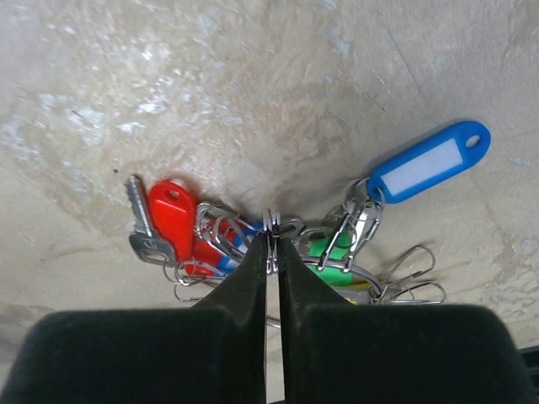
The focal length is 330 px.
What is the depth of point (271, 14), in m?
0.099
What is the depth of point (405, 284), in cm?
18.6
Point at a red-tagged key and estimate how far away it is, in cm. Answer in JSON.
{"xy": [173, 205], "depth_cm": 14.4}
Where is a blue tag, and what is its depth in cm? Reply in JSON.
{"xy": [457, 147], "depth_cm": 12.4}
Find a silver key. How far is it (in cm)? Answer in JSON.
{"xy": [148, 246], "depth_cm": 16.3}
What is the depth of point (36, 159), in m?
0.135
